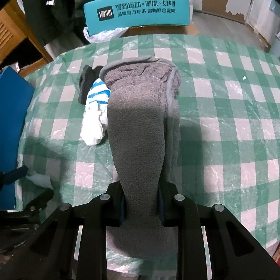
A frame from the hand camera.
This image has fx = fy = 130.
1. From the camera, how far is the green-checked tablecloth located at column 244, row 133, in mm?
It's roughly 155 millimetres from the lens.
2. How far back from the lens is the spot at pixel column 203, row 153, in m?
Its depth is about 0.16 metres.
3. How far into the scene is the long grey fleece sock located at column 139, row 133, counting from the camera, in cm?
Maybe 10 centimetres.
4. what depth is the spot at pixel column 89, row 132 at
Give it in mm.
About 156 millimetres from the camera.
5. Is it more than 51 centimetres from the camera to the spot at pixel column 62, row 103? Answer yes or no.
no
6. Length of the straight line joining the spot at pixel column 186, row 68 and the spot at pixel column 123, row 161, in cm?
It's about 19 centimetres.
